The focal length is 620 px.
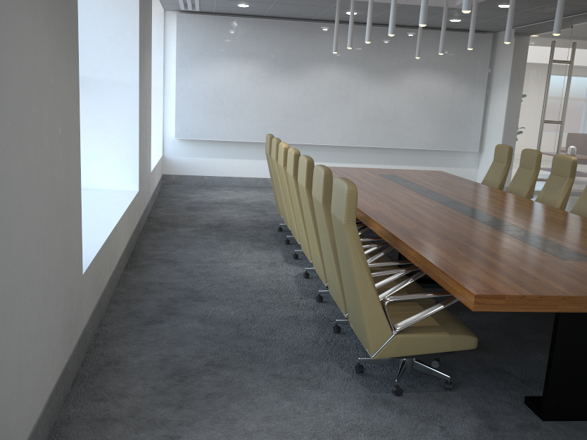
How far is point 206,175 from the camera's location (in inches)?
526

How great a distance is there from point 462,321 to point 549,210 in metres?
1.77

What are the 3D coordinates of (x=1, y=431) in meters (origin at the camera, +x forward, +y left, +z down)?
(2.61, 1.25, 0.90)

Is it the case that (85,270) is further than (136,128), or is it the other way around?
(136,128)

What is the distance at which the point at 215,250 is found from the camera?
781 cm

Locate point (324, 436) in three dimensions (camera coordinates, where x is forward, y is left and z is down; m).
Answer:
(3.60, -0.18, 1.26)

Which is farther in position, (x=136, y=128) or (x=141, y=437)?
(x=136, y=128)

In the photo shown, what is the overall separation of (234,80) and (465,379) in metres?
9.59

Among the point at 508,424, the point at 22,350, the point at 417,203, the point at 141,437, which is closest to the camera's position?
the point at 22,350

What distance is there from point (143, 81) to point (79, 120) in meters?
4.72

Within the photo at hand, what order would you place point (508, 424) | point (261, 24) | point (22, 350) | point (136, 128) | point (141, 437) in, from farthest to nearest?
point (261, 24), point (136, 128), point (508, 424), point (141, 437), point (22, 350)

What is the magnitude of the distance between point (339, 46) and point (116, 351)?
985 cm

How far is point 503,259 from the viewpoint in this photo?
4.36 meters

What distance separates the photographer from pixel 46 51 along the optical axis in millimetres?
3268

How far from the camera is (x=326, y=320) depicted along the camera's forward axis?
18.1 ft

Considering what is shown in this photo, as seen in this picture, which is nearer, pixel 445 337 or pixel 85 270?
pixel 445 337

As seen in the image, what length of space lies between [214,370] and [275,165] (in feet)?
12.9

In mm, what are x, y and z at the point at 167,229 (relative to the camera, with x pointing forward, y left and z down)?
(8818, 1795, 141)

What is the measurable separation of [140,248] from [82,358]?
3.38m

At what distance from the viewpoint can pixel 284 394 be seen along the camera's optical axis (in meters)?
4.09

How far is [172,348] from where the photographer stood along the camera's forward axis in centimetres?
471

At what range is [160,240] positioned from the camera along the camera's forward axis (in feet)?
26.8

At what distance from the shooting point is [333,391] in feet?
13.7
